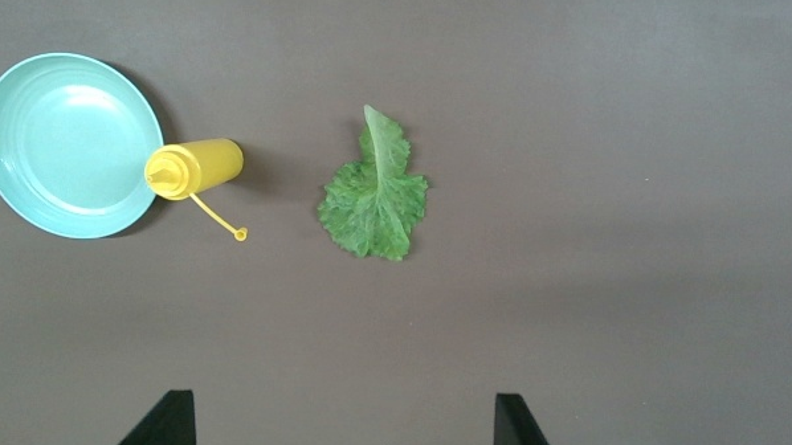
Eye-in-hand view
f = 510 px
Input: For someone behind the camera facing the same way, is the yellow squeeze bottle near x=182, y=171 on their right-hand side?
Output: No
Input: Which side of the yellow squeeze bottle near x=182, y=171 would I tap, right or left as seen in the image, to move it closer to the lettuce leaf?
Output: Left
